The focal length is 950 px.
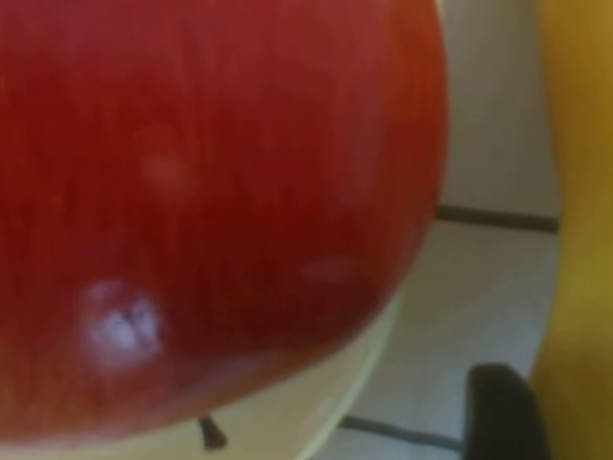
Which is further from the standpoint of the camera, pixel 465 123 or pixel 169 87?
pixel 465 123

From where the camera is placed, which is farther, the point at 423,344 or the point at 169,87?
the point at 423,344

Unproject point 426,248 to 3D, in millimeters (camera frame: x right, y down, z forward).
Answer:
(21, 3, 169)

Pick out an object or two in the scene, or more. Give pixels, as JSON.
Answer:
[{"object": "apple", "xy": [118, 136]}]

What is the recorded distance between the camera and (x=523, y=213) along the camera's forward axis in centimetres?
16.2

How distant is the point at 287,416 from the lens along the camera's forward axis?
0.182 meters

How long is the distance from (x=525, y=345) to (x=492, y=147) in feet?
0.123

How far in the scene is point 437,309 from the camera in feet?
0.568

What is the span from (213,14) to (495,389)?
5.1 cm

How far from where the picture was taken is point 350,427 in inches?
7.46

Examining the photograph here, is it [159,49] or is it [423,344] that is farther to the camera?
[423,344]

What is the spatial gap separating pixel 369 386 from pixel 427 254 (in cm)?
3.2

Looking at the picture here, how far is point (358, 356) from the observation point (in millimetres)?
174

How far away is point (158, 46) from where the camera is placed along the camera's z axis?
9.0 centimetres

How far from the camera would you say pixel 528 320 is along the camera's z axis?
6.64 inches

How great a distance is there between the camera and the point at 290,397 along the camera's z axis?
0.596 ft

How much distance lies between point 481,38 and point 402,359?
0.203 feet

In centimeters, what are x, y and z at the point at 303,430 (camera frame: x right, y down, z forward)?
(-0.1, 3.8, 18.1)
